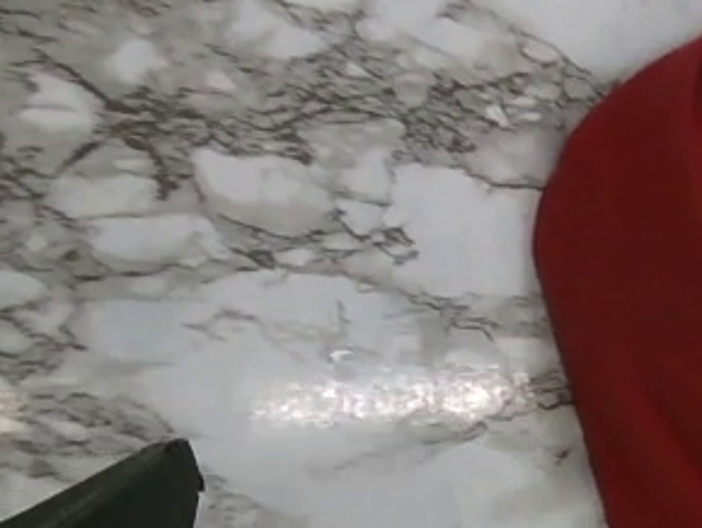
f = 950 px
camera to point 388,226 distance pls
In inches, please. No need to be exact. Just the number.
11
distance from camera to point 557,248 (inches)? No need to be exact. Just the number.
12
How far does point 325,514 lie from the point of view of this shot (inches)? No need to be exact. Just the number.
10
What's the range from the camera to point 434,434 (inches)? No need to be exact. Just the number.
11
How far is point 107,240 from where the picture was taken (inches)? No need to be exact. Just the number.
10
